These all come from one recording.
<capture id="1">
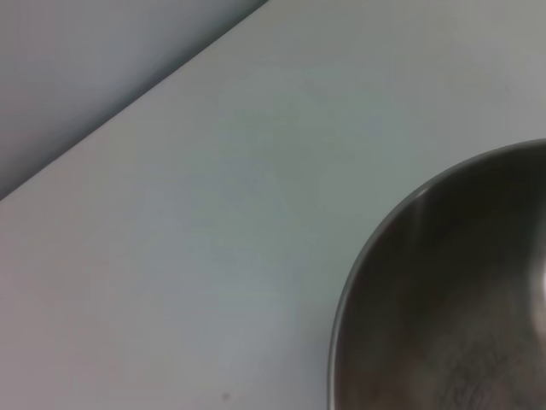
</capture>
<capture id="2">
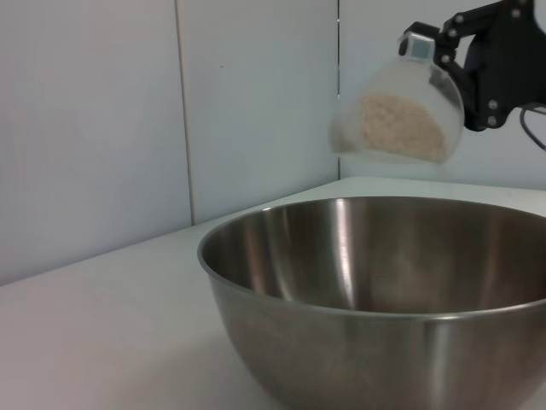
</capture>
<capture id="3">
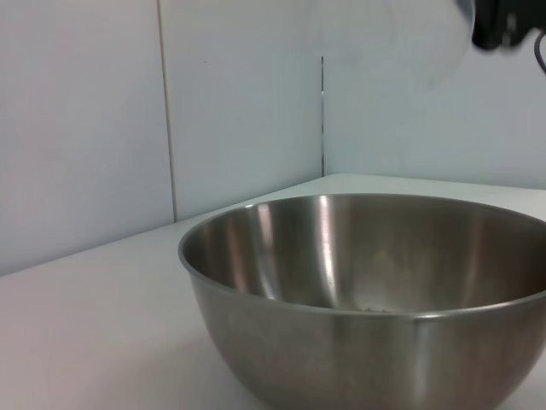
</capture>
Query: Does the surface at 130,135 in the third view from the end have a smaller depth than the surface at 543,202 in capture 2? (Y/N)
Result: Y
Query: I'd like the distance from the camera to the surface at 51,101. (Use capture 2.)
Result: Around 53.3 cm
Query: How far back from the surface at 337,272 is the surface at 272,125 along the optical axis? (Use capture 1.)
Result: Around 6.6 cm
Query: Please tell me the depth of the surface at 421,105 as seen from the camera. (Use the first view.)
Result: Around 35.5 cm
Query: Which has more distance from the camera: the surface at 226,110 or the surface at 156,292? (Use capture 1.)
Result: The surface at 226,110
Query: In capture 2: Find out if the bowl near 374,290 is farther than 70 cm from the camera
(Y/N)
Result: N
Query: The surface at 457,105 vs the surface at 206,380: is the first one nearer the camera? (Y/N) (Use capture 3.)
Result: N
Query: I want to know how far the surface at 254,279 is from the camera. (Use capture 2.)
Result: Around 36.1 cm
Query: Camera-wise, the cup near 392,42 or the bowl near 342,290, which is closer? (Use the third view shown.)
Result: The bowl
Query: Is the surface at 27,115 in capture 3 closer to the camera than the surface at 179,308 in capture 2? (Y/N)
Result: N
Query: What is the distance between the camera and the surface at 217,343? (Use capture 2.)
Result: Around 37.7 cm
